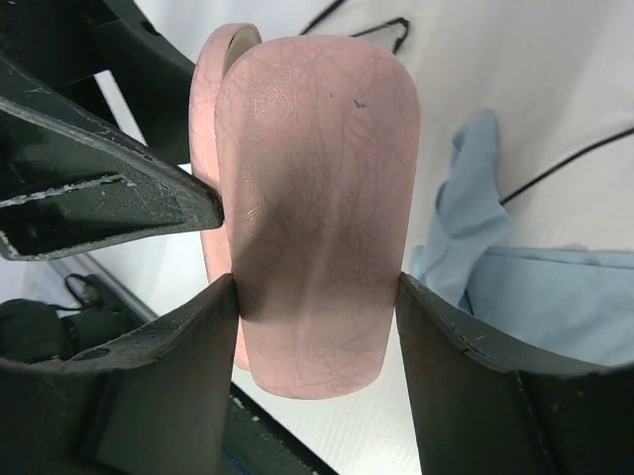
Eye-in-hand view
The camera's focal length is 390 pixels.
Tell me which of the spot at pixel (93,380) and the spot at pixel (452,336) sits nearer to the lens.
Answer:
spot at pixel (93,380)
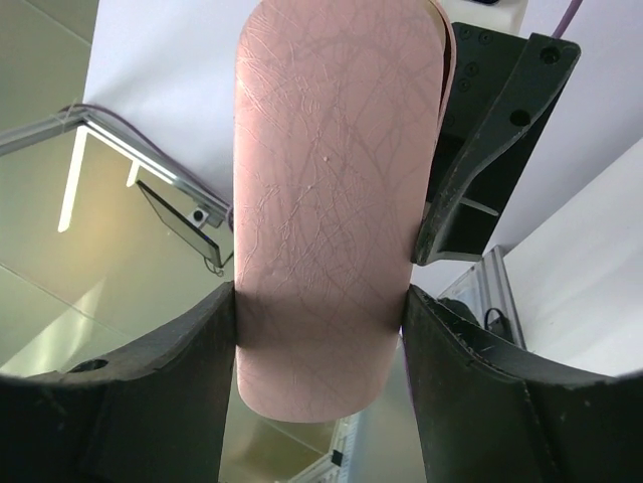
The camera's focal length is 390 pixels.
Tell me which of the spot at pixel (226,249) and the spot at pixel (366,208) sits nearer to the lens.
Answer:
spot at pixel (366,208)
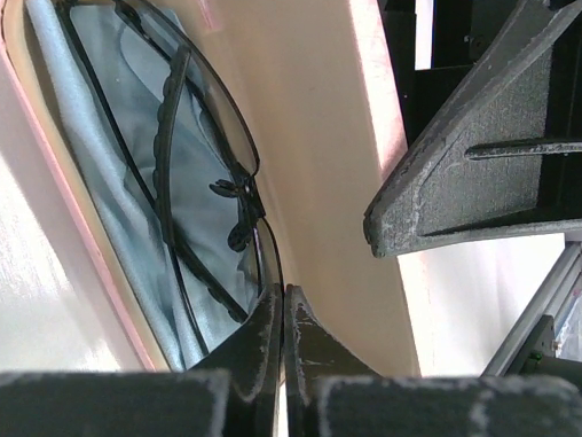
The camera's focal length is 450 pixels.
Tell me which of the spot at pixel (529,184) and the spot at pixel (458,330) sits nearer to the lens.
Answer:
spot at pixel (529,184)
